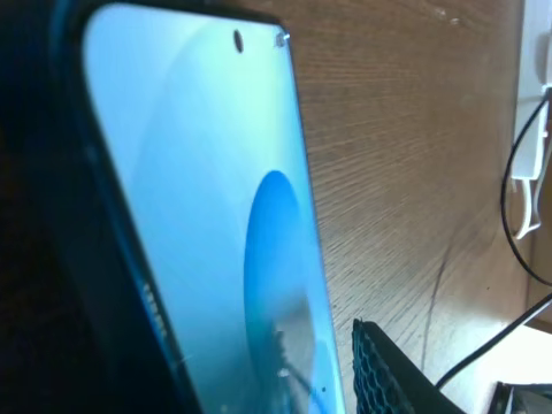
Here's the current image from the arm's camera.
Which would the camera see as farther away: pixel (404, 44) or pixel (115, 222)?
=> pixel (404, 44)
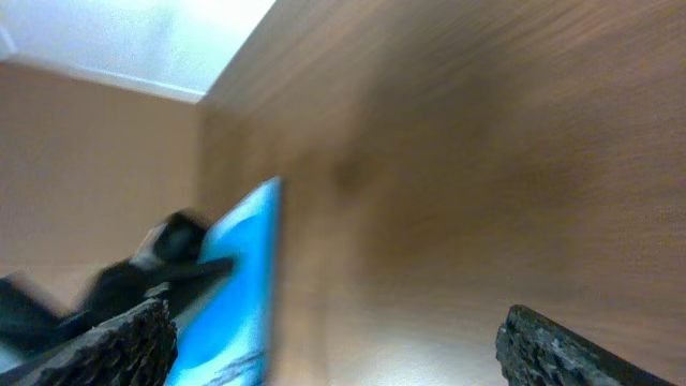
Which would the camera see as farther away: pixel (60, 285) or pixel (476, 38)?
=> pixel (60, 285)
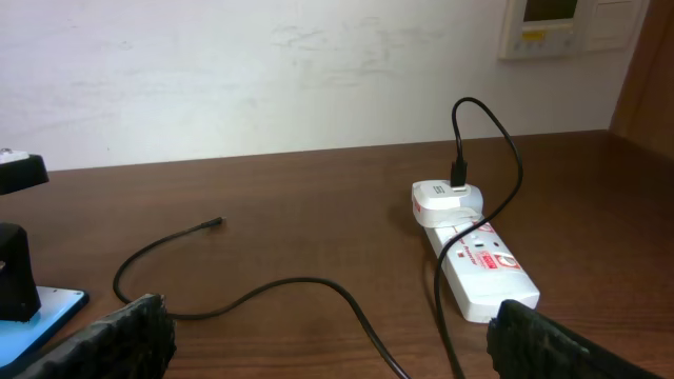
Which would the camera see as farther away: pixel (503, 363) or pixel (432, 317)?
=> pixel (432, 317)
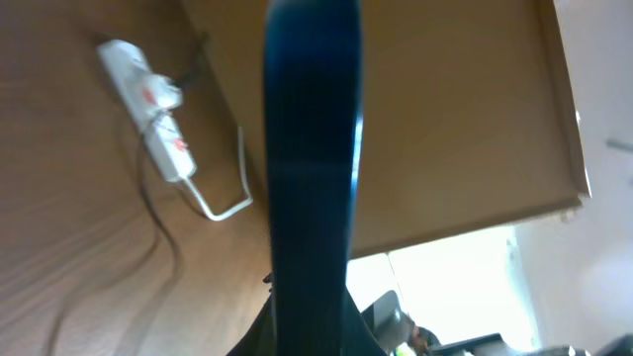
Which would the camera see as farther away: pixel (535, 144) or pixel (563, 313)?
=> pixel (563, 313)
